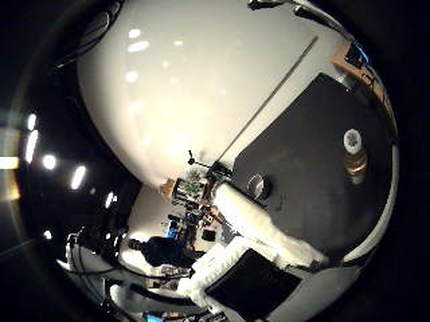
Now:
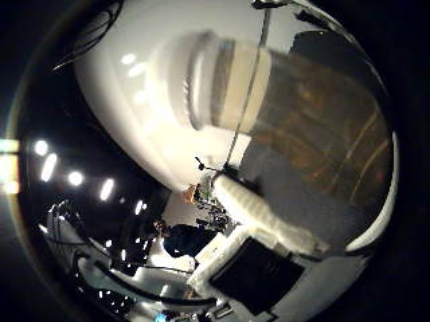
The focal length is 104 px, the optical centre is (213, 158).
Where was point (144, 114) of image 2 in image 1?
[141, 94]
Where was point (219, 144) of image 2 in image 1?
[218, 139]
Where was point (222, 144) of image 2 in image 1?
[220, 141]
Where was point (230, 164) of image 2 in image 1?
[223, 160]
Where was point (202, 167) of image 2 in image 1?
[192, 161]
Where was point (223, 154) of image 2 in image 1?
[219, 150]
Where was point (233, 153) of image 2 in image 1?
[230, 149]
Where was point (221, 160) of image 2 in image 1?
[214, 155]
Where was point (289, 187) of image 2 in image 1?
[308, 180]
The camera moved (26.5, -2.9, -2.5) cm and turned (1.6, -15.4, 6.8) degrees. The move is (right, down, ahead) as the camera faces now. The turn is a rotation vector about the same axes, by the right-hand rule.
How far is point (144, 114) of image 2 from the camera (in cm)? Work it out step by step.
Same point in image 1: (141, 94)
Lens distortion: too large to triangulate
Estimated depth: about 105.2 cm
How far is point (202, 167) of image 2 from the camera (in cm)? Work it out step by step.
Same point in image 1: (192, 161)
Lens distortion: small
Without the rotation = (192, 161) rotated by (-1.6, 15.4, -6.8) degrees = (221, 165)
Parallax in x = 221 - 202 = 19 px
Pixels from centre = 221 - 213 = 8 px
Depth = (focal length * move right - pixels from centre * move ahead) / parallax = (104 * 26.5 - 8 * (-2.5)) / 19 = (2756 - (-20)) / 19 = 2776 / 19 = 146.1 cm
